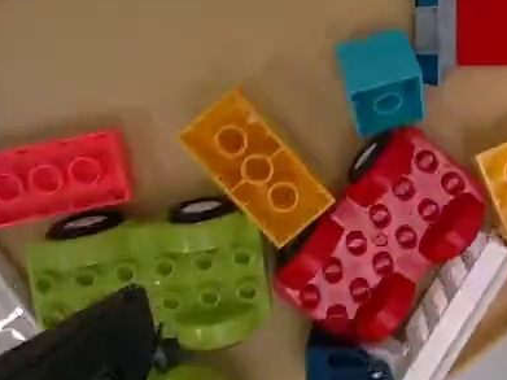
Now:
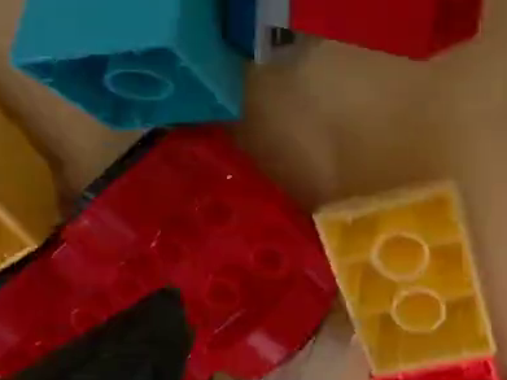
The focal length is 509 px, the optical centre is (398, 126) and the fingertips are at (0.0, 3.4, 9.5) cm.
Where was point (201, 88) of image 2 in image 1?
[417, 101]
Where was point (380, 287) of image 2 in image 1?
out of view
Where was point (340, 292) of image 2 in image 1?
[492, 198]
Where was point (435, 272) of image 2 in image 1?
out of view
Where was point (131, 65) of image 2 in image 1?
[393, 90]
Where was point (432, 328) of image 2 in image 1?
out of view
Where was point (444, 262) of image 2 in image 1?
out of view
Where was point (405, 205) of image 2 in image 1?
out of view
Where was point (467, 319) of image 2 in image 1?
out of view
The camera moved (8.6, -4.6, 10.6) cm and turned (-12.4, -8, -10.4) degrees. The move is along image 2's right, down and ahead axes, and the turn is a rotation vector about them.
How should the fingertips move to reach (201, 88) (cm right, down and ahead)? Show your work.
Same point in image 1: (417, 101)
Lens distortion: small
Corrected for the turn = (417, 101) rotated by (12.4, 8, 10.4) degrees = (506, -2)
Disparity in x = 506 - 201 = 305 px
Pixels from centre = 506 - 398 = 108 px
Depth = (focal length · move right - pixels from centre · move ahead) / disparity = (509 · 8.6 - 108 · 10.6) / 305 = (4377.4 - 1144.8) / 305 = 3232.6 / 305 = 10.6 cm
Right of the camera = (x - centre x) · depth / focal length = (201 - 398) · 10.6 / 509 = -4.1 cm
Down from the camera = (y - centre y) · depth / focal length = (88 - 126) · 10.6 / 509 = -0.8 cm
Offset = (right, down, depth) - fingertips = (-4.1, -0.8, 10.6) - (0.0, 3.4, 9.5) = (-4.1, -4.2, 1.1) cm
Is that point where the fingertips would close? no
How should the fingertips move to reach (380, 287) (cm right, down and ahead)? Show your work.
Same point in image 1: out of view, so can't triangulate
Estimated depth ≈ 12.0 cm
Right of the camera = (x - centre x) · depth / focal length = (380 - 398) · 12.0 / 509 = -0.4 cm
Down from the camera = (y - centre y) · depth / focal length = (287 - 126) · 12.0 / 509 = 3.8 cm
Offset = (right, down, depth) - fingertips = (-0.4, 3.8, 12.0) - (0.0, 3.4, 9.5) = (-0.4, 0.4, 2.5) cm
Is that point where the fingertips would close? no
